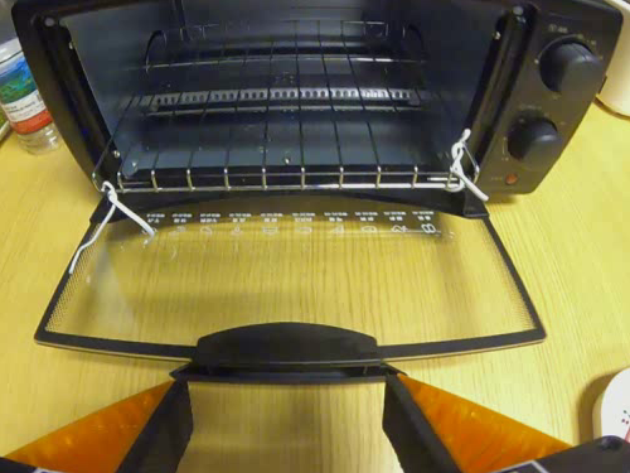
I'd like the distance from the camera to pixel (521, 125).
The estimated depth of pixel (521, 125) from the camera is 23.3 cm.

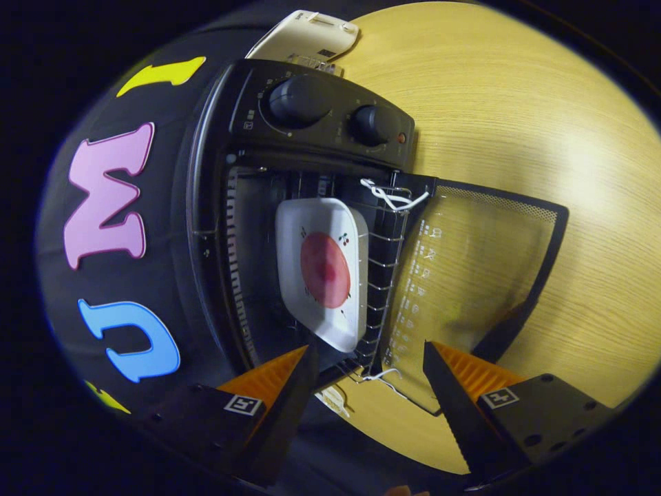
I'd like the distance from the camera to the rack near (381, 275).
The estimated depth of the rack near (381, 275) from the camera is 18.7 cm.

